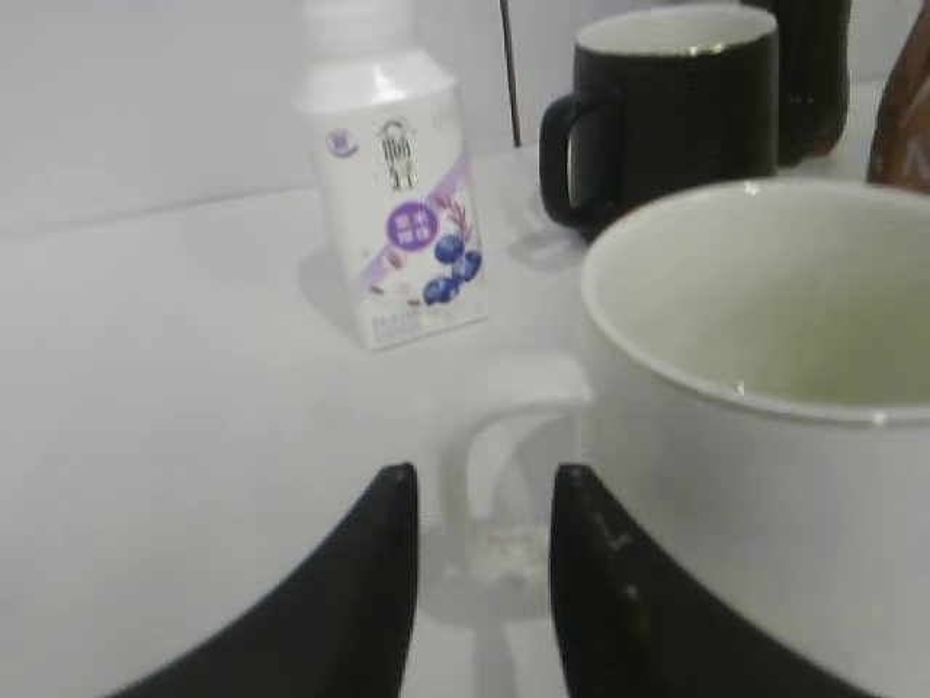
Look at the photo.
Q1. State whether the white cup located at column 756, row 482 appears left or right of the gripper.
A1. Right

